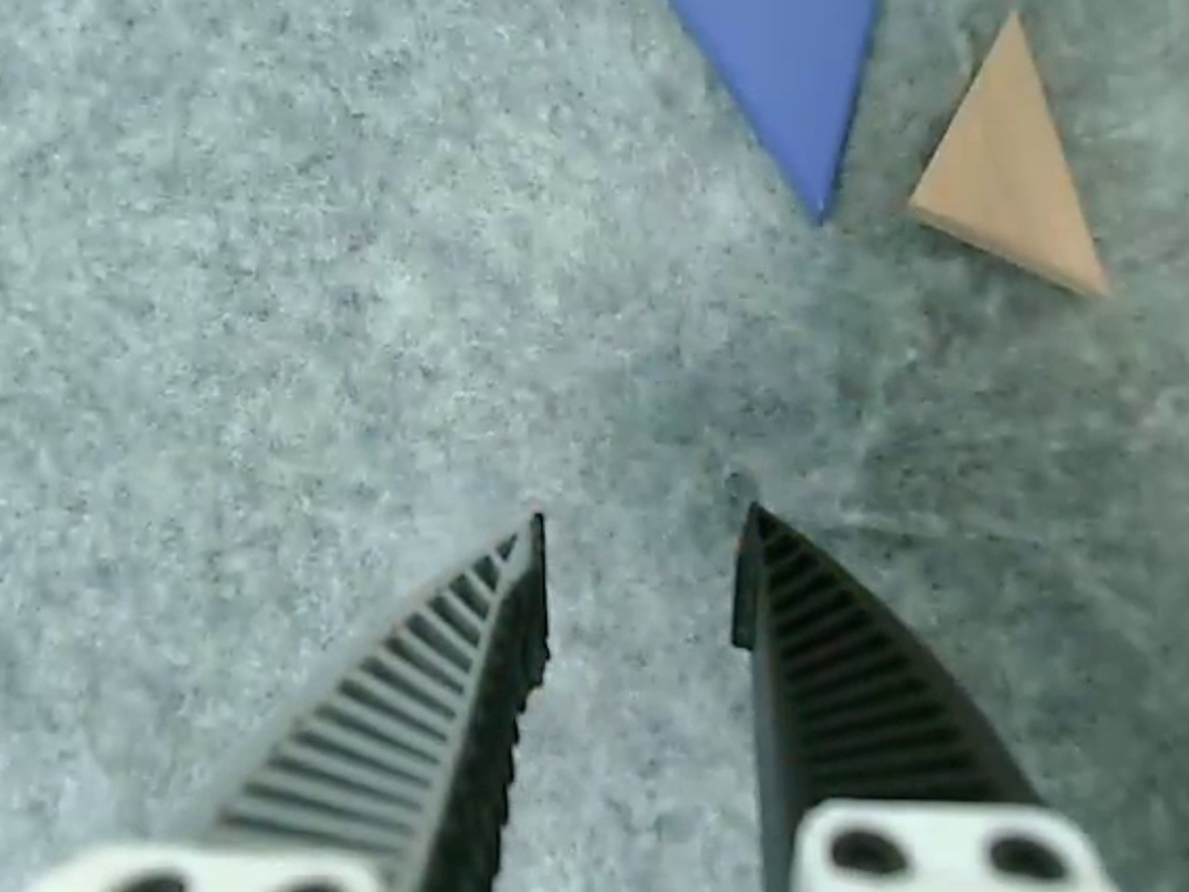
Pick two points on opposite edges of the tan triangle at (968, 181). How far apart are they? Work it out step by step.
Real size ~ 2.4 cm
Edge pixels: (908, 202), (1063, 151)
Size in pixels = sqrt((1063 - 908)**2 + (202 - 151)**2) = 163 px
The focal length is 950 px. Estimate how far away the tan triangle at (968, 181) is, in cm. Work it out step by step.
Distance from the camera = focal length * real size / size in pixels = 950 * 2.4 / 163 = 14.0 cm
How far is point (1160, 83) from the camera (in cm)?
14.9
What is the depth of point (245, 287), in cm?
16.4
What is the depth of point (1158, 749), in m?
0.15
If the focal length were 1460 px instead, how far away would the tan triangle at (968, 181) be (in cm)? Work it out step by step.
Distance from the camera = focal length * real size / size in pixels = 1460 * 2.4 / 163 = 21.5 cm
